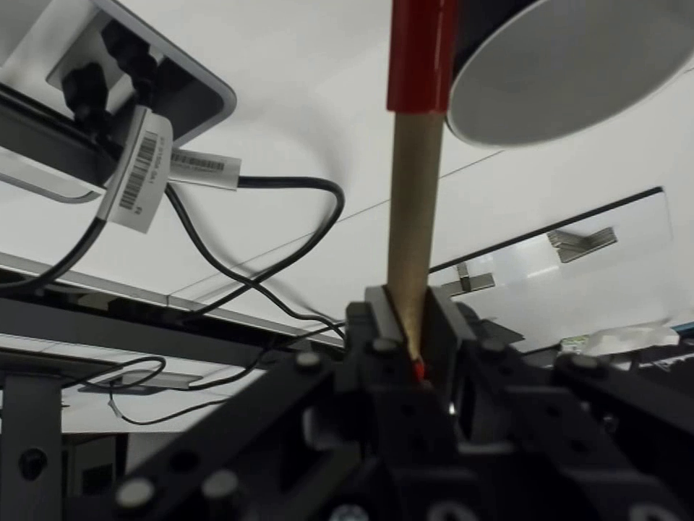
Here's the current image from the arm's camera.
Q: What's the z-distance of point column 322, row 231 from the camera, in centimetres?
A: 47.1 cm
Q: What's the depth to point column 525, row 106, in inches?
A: 8.4 in
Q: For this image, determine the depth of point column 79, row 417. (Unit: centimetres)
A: 113.8 cm
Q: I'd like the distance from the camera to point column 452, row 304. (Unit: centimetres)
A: 15.5 cm
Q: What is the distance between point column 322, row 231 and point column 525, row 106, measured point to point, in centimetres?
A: 27.5 cm
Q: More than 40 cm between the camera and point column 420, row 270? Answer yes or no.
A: no
